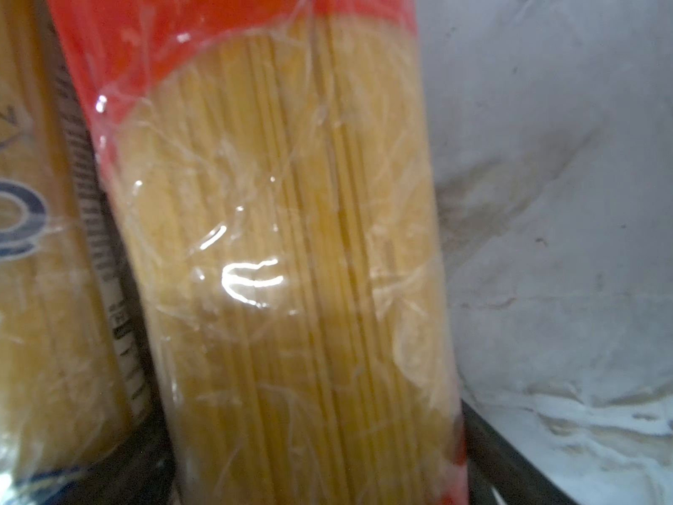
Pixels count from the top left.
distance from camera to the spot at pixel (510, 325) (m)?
about 0.100 m
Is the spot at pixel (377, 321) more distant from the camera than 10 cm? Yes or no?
no
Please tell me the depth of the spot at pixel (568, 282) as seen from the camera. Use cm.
about 9.9 cm
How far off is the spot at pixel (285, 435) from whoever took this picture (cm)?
about 6.4 cm
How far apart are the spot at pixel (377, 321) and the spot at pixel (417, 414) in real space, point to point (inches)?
about 0.9 in
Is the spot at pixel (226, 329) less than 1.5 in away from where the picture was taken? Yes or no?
no
